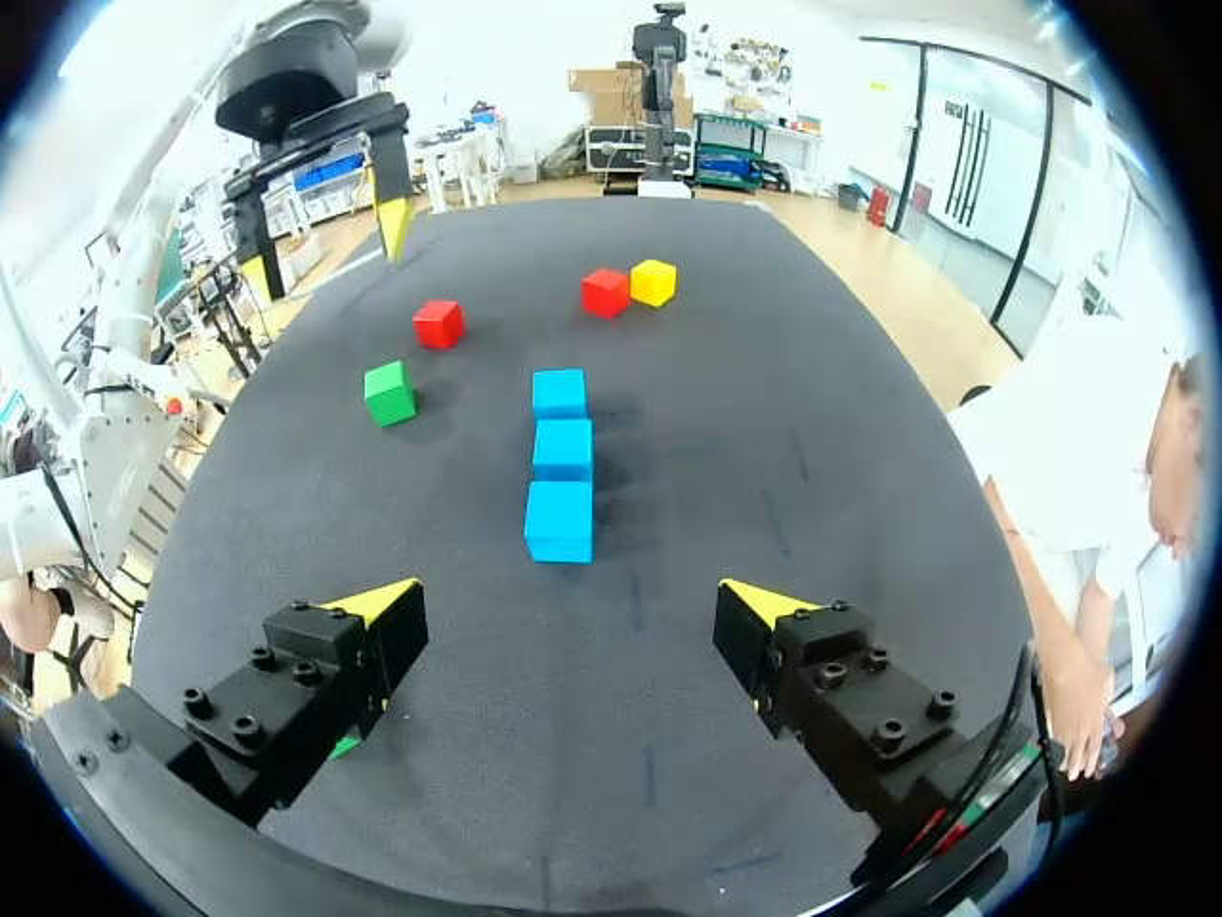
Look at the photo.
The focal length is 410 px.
Prompt: In the frame, is the yellow cube at (x=655, y=277) to the right or to the left of the red cube at (x=440, y=323)? Return JSON.
Response: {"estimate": "right"}

Prompt: To reach where the yellow cube at (x=655, y=277) sits, must the blue cube at (x=558, y=505) move closer to the camera or farther from the camera? Return JSON.
Response: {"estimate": "farther"}

Prompt: which way should the green cube at (x=388, y=383) move sideways to be horizontally centered in the image? one word please. Return JSON.
Response: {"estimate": "right"}

Prompt: To be at the blue cube at (x=558, y=505), must the red cube at (x=440, y=323) go farther from the camera or closer to it? Return JSON.
Response: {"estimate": "closer"}

Prompt: Is the blue cube at (x=558, y=505) narrower than a width of 1.4 cm? Return JSON.
Response: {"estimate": false}

